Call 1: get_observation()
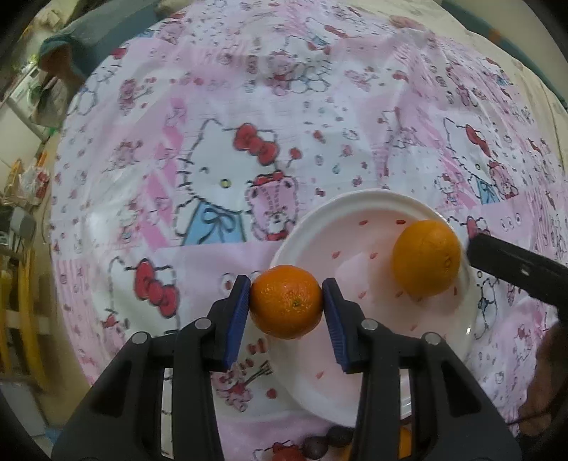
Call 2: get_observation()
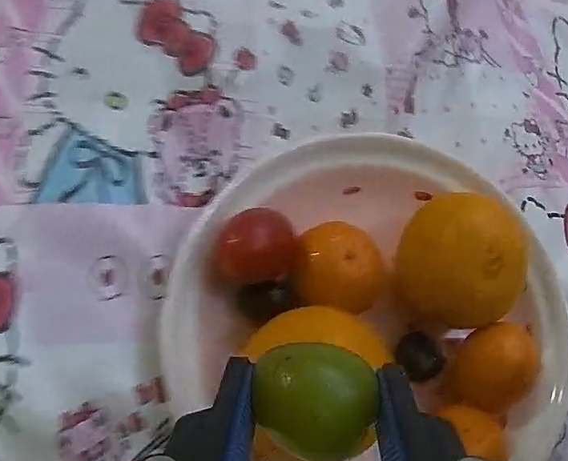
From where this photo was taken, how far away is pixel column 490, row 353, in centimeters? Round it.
around 20 centimeters
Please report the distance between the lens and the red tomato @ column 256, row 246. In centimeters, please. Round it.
around 19 centimeters
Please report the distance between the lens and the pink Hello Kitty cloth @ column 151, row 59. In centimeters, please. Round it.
around 24 centimeters
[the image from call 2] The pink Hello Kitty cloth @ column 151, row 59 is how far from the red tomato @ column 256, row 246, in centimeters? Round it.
around 12 centimeters
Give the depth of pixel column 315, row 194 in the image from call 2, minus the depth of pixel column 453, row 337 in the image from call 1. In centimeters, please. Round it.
9 centimeters
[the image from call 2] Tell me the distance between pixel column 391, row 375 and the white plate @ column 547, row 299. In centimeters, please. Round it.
around 17 centimeters
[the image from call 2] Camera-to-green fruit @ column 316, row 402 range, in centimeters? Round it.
around 10 centimeters
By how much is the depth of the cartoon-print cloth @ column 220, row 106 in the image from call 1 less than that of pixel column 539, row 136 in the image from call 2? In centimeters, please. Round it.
6 centimeters
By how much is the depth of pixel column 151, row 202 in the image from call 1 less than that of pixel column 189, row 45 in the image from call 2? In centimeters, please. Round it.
8 centimeters
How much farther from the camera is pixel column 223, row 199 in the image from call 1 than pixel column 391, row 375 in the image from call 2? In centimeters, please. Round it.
7 centimeters
